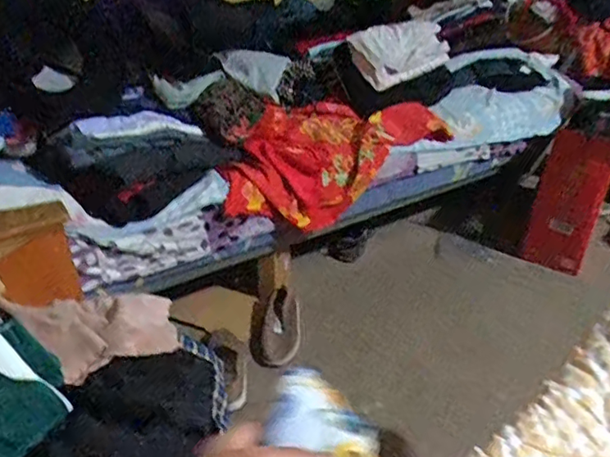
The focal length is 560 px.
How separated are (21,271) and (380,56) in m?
1.001

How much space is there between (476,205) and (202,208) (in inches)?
36.20

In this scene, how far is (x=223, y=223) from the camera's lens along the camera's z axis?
3.966 ft

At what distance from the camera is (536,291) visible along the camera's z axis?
5.256 feet

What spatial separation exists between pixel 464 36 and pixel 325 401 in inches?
63.95

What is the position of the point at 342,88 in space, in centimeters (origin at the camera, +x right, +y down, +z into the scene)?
(10.4, -39.1, 156.1)

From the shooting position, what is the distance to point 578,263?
5.216 ft

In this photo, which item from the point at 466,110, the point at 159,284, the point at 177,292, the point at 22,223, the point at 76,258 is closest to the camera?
the point at 22,223

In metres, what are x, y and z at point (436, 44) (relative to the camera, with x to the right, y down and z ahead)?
(0.335, -0.469, 1.421)

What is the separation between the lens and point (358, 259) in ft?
5.390

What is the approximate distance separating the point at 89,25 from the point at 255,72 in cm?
39.7

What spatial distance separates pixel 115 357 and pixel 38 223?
0.235 metres

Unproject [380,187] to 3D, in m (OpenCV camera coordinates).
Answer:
(0.189, -0.104, 1.406)

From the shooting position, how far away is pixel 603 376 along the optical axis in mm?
621

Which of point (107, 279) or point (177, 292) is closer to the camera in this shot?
point (107, 279)

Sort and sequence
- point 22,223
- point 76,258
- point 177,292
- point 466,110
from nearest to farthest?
point 22,223 → point 76,258 → point 177,292 → point 466,110

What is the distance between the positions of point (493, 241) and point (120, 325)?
1447 millimetres

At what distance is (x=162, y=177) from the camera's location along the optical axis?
1.133 m

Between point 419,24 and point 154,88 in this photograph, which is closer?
point 154,88

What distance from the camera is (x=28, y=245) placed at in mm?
783

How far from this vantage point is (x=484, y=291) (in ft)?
5.270

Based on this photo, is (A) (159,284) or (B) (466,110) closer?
(A) (159,284)

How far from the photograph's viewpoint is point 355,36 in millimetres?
1420
